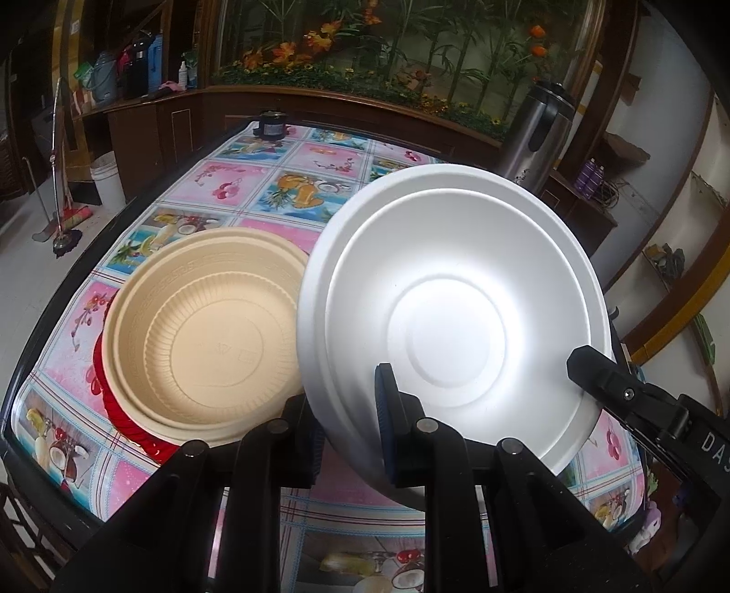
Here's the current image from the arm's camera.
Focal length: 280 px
### How far apart, point to point, are the spot at pixel (558, 340) and the spot at pixel (285, 257) (inches)? Use a full sentence.
A straight line from the spot at pixel (558, 340) to the spot at pixel (285, 257) would be 6.8 in long.

### Which one is less deep in the scene, the spot at pixel (285, 257) or the spot at pixel (372, 460)? Use a full sentence.
In this photo, of the spot at pixel (285, 257) and the spot at pixel (372, 460), the one closer to the camera is the spot at pixel (372, 460).

### Which one is less deep in the scene, the spot at pixel (491, 89) or the spot at pixel (337, 424)? Use a full sentence.
Depth-wise, of the spot at pixel (491, 89) and the spot at pixel (337, 424), the nearer is the spot at pixel (337, 424).

### How distant is the spot at pixel (372, 460) from the spot at pixel (491, 89) (inches)? Use a full sentence.
The 3D distance between the spot at pixel (491, 89) and the spot at pixel (372, 460) comes to 60.7 in.

### I want to know how far the spot at pixel (558, 340) is from the camera. Use inches. Use a full sentence.
Relative to the camera, the spot at pixel (558, 340) sits at a depth of 4.8 in.

